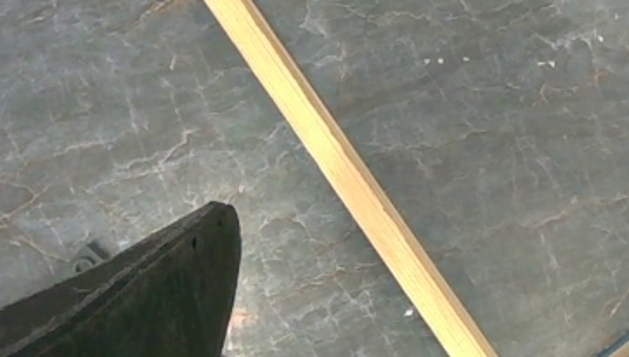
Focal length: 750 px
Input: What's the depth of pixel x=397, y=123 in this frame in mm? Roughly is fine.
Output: About 391 mm.
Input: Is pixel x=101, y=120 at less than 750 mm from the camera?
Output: Yes.
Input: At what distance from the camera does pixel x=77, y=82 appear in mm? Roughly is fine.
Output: About 398 mm.
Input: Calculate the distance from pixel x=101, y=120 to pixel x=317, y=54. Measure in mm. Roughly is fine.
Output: About 111 mm.
